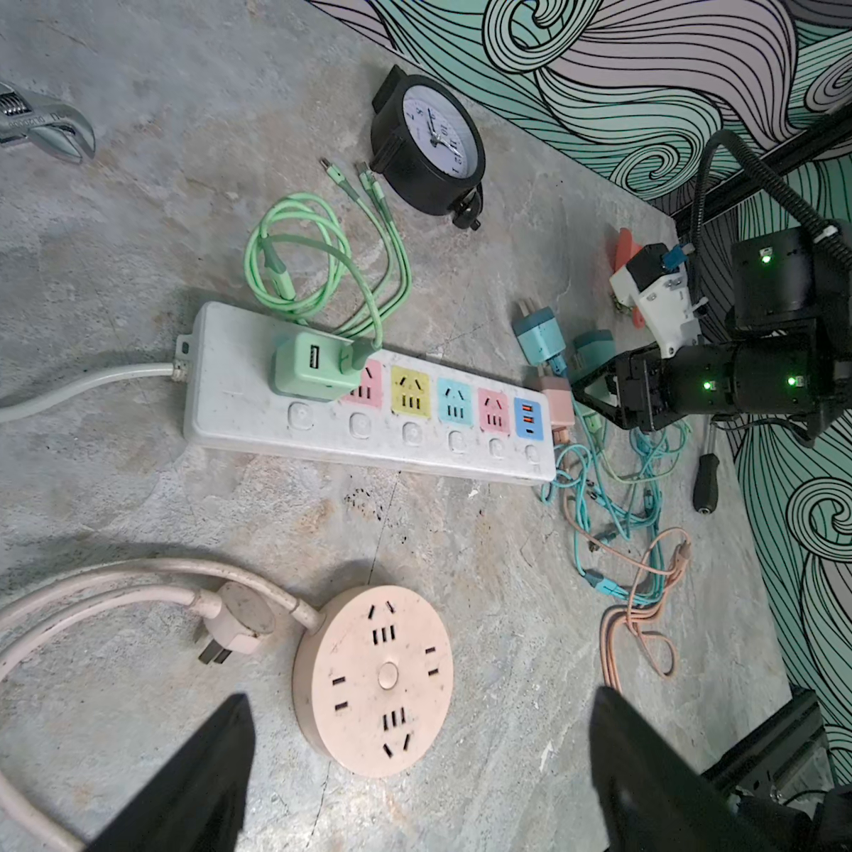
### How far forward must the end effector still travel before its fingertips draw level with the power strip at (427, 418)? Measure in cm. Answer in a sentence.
For the fingertips to be even with the power strip at (427, 418), the arm must advance 26 cm.

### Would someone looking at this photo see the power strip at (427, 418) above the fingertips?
Yes.

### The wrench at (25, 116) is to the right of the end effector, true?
no

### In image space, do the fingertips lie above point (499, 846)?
Yes.

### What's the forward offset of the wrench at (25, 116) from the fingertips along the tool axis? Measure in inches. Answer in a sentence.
Moving straight along its axis, the tool tip reaches the level of the wrench at (25, 116) after 10 in.

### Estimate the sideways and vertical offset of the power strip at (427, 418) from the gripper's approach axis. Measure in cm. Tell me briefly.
Go 1 cm right and 6 cm down.

